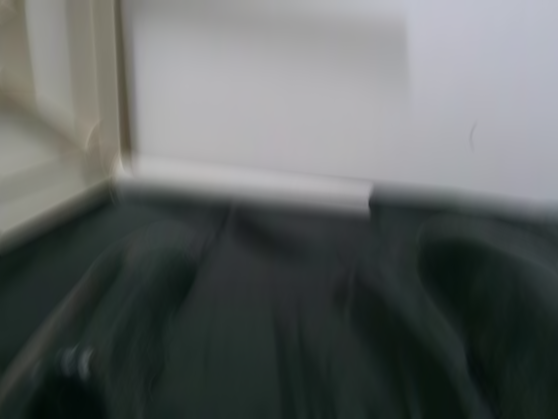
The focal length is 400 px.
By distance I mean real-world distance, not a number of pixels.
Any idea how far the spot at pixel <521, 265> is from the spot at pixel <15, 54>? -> around 443 millimeters
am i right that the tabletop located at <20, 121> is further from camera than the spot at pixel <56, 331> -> yes
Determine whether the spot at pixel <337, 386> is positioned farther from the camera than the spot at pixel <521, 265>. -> yes
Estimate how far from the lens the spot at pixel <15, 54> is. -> around 368 millimeters
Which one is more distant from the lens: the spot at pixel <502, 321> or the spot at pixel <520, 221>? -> the spot at pixel <520, 221>
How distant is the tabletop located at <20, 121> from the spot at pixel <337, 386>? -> around 378 millimeters
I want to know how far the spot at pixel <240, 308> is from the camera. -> around 332 millimeters
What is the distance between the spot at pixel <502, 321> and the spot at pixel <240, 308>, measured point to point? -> around 276 millimeters
